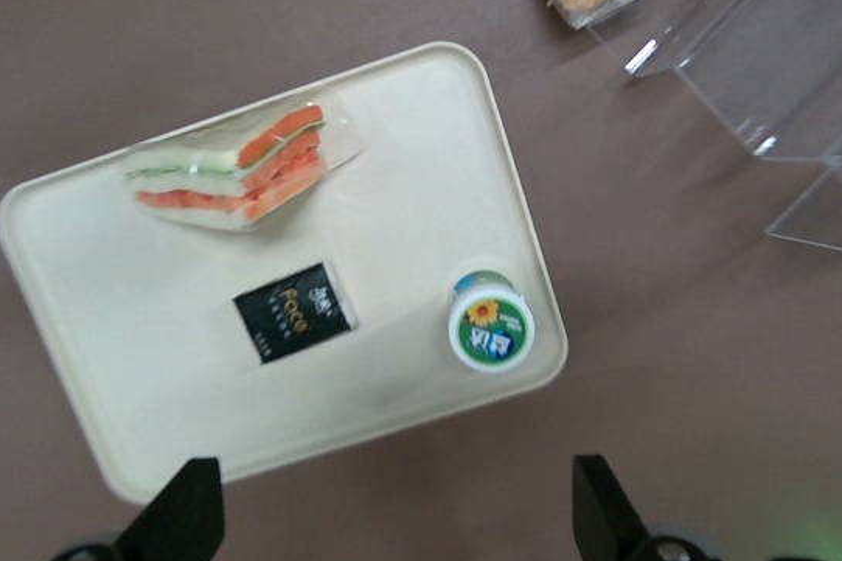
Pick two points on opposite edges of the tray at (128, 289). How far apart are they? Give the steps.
True size: about 38.5 cm
Opposite edges: (53, 358), (524, 201)
Size in pixels = sqrt((524 - 53)^2 + (358 - 201)^2) = 496 px
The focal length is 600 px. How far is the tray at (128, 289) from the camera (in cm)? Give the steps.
Depth = focal length * true size / size in pixels = 600 * 38.5 / 496 = 46.6 cm
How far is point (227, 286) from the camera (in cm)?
45.7
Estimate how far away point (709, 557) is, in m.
0.095
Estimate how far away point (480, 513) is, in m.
0.483
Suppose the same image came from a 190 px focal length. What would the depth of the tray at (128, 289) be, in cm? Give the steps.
Depth = focal length * true size / size in pixels = 190 * 38.5 / 496 = 14.7 cm
